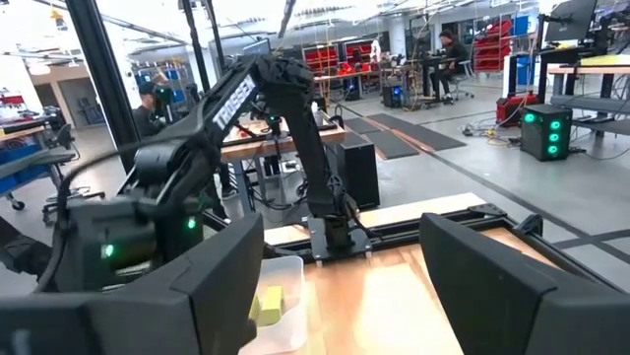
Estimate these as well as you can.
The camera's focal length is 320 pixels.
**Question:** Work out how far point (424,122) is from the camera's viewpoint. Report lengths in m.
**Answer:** 5.219

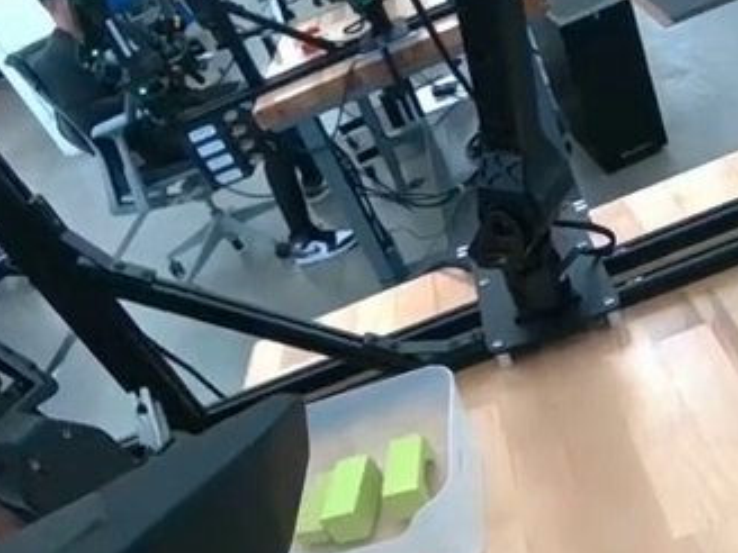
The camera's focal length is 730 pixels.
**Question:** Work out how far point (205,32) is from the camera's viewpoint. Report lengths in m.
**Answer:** 2.372

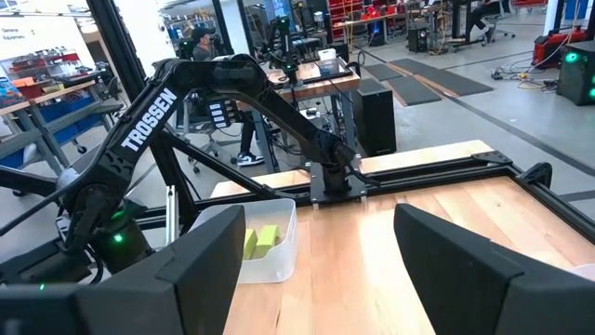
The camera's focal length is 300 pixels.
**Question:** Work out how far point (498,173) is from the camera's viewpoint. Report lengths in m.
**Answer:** 0.634

